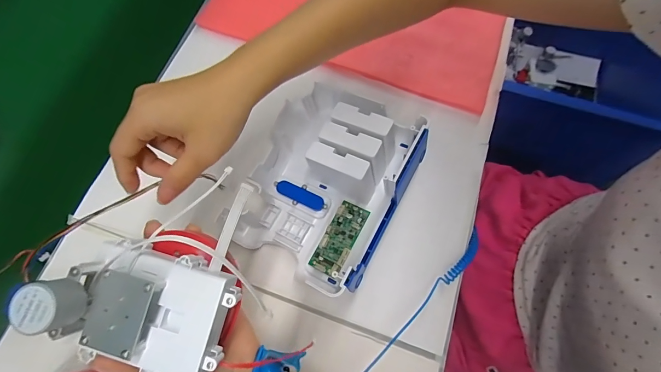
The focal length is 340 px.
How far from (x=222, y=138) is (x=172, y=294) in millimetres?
106

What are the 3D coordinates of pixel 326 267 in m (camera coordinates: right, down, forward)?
(-0.004, 0.075, 0.317)

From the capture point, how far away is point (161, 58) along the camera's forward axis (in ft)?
6.087

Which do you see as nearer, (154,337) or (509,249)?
(154,337)

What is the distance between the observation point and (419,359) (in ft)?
0.996

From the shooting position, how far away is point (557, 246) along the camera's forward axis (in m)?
0.363

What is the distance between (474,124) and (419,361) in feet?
0.819

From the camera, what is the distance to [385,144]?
30.3 centimetres

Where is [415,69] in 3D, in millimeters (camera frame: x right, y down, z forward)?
(100, -136, 400)

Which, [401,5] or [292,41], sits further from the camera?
[401,5]

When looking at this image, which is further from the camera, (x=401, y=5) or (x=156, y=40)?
(x=156, y=40)

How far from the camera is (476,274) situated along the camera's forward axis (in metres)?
0.436

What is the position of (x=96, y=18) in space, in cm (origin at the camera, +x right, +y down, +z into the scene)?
(-108.9, -77.8, 158.9)

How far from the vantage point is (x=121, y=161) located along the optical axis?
24.0 cm

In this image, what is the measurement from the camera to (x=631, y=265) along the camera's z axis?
230 millimetres

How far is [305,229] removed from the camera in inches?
13.13

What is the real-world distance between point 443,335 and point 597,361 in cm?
11.6

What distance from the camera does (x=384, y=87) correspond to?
1.291 feet

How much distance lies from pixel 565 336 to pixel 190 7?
198.4 centimetres

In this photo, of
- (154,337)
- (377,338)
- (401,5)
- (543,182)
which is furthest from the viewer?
(543,182)

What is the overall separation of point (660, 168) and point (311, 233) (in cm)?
26.6

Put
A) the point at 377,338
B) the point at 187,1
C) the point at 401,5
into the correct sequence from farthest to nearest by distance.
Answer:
the point at 187,1, the point at 377,338, the point at 401,5

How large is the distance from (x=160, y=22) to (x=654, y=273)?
6.699 feet
